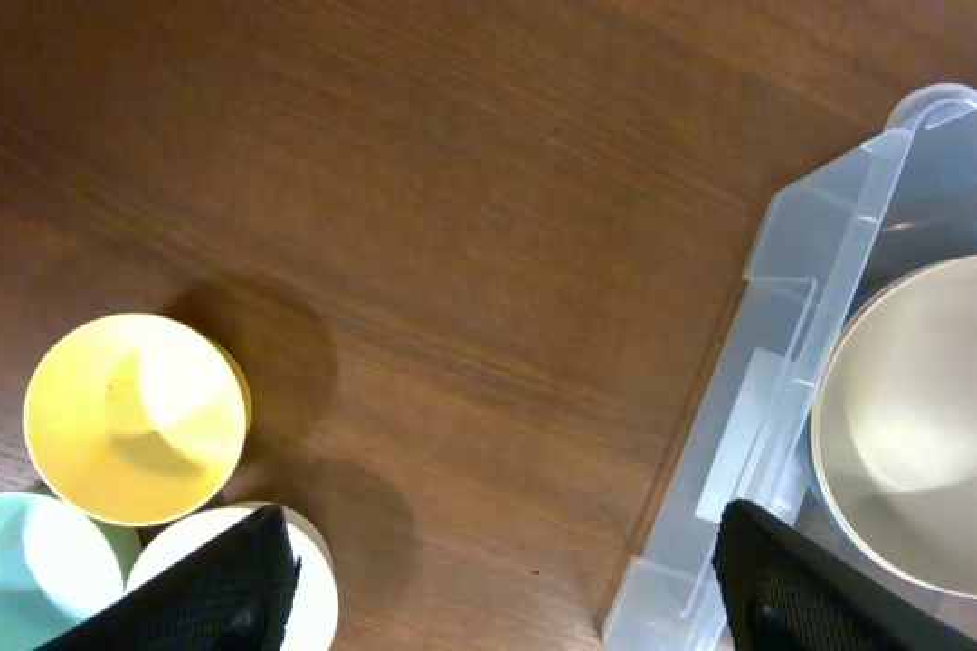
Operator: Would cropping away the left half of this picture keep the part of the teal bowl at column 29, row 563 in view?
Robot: no
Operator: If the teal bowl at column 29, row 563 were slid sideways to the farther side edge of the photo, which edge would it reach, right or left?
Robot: right
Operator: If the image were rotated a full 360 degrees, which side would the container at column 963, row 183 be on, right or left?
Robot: right
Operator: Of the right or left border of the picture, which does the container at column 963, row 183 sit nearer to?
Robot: right
